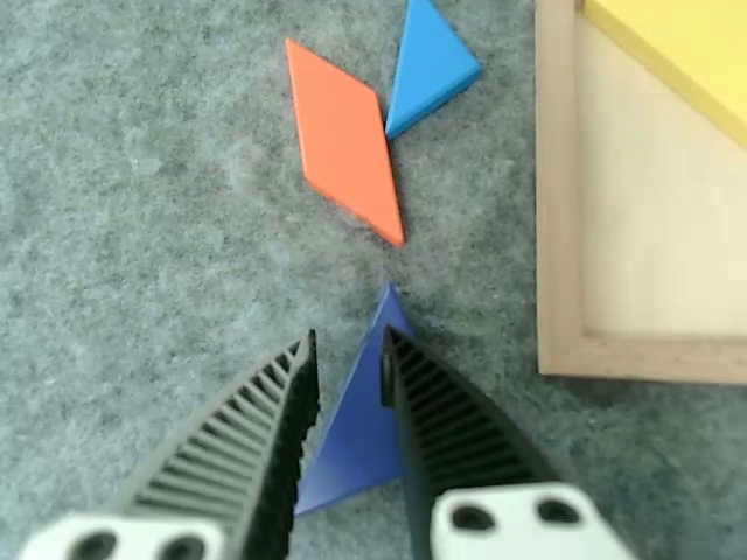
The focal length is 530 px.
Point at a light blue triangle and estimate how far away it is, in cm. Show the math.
Pixel: (427, 64)
Edges: (396, 67), (474, 81)
Size in the image = sqrt((474 - 396)**2 + (81 - 67)**2) = 79 px
Actual size ~ 2.4 cm
Depth = focal length * actual size / size in the image = 530 * 2.4 / 79 = 16.1 cm
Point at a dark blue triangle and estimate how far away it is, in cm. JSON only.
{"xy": [356, 432], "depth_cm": 13.8}
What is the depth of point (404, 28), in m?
0.16
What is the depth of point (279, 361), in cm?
11.8
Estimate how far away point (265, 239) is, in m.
0.16
